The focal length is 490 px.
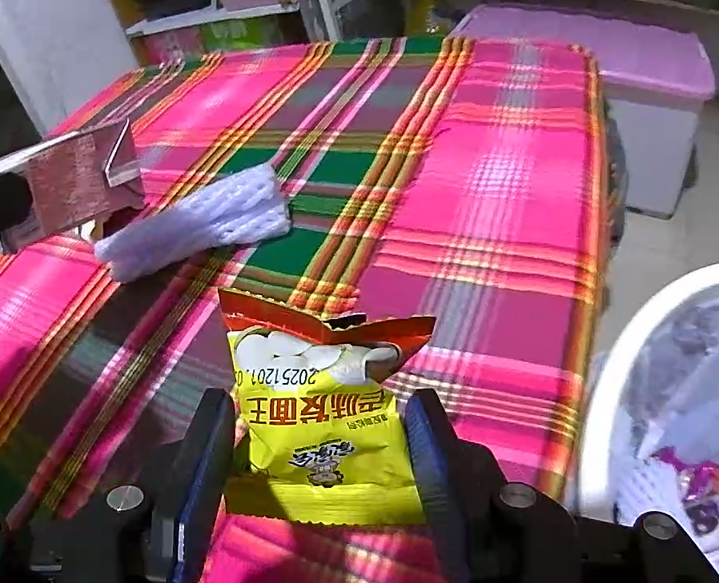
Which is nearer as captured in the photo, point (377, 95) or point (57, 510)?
point (57, 510)

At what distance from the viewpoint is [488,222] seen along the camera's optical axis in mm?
242

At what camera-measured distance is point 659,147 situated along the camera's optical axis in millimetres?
763

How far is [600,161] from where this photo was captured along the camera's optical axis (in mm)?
265

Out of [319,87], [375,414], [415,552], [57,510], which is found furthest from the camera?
[319,87]

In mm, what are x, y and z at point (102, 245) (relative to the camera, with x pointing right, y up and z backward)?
(-143, 25, -248)

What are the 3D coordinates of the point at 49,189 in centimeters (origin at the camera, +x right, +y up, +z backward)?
(-11.5, 3.8, -15.4)

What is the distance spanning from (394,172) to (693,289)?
0.183 m

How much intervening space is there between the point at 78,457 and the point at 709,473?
379 mm

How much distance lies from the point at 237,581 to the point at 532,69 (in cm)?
38.9

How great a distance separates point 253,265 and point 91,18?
1.398 meters

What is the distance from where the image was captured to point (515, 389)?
0.178m

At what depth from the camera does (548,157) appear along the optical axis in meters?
0.268

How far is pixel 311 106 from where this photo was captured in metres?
0.370

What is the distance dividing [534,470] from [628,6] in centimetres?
114.7

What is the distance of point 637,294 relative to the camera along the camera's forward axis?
2.599ft

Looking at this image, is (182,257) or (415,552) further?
(182,257)

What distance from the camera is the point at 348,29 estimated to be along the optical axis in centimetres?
107.4

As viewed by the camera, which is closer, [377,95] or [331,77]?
[377,95]

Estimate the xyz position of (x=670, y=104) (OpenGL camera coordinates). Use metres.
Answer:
(0.547, 0.316, -0.685)

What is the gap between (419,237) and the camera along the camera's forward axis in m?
0.242

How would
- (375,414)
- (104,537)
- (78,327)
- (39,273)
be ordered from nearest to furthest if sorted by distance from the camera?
(104,537) < (375,414) < (78,327) < (39,273)

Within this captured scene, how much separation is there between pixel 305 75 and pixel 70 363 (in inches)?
12.74
